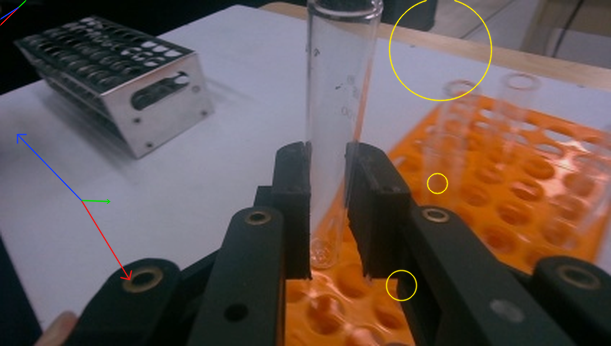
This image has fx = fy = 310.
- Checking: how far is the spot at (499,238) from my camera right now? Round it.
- 0.17 meters
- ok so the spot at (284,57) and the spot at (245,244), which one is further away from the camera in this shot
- the spot at (284,57)
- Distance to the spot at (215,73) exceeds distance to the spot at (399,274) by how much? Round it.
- 0.36 meters
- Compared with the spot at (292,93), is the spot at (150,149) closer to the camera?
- yes
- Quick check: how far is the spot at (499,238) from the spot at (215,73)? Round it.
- 0.40 meters
